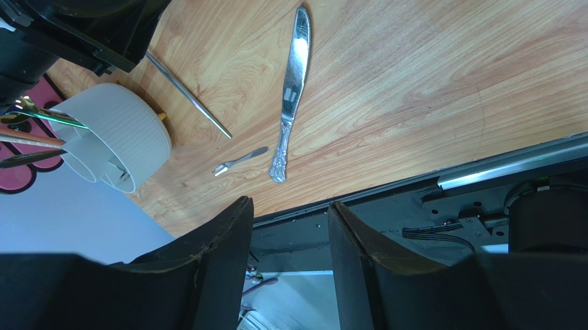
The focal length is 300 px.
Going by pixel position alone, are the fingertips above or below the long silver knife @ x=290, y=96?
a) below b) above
a
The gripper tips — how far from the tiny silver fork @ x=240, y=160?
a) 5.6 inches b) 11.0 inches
b
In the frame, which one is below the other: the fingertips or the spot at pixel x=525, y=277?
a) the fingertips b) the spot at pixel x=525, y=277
b
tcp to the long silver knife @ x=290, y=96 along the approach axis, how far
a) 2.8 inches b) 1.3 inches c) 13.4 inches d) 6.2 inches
d
